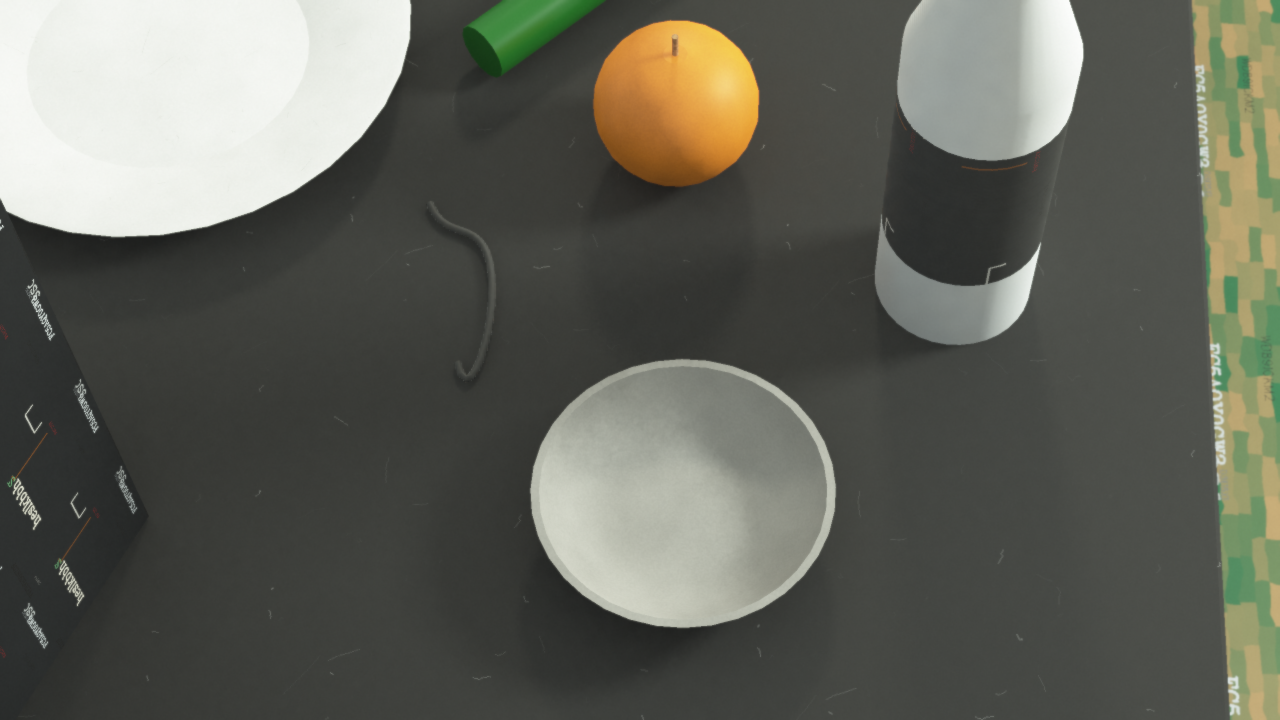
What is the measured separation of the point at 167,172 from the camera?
2.830 feet

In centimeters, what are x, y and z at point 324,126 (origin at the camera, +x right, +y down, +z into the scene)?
(-12.7, -9.4, 86.3)

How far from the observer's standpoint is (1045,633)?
0.751 meters

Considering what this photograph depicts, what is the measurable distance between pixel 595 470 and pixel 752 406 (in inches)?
2.45

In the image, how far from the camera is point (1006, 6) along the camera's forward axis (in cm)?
67.4

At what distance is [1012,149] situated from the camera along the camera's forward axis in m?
0.714

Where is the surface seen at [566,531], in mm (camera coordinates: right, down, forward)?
(-26, 61, 764)

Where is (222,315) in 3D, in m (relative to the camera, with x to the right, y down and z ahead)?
(-0.162, -0.017, 0.832)

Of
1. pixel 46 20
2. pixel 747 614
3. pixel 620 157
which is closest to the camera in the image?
pixel 747 614

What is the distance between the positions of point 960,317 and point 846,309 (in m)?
0.048

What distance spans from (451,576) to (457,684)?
0.138 ft

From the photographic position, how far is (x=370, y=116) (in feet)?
2.817

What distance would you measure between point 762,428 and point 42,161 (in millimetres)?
314

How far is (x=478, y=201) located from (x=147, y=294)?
13.5 cm

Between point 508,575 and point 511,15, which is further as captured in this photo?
point 511,15

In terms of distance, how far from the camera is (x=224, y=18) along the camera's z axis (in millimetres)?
908

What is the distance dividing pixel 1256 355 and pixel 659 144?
115.0 centimetres

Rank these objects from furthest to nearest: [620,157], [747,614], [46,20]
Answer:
[46,20] > [620,157] > [747,614]

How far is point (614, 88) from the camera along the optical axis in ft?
2.698

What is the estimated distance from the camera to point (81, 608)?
2.493 ft

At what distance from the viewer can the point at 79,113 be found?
882mm

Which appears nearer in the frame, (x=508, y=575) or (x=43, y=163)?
(x=508, y=575)
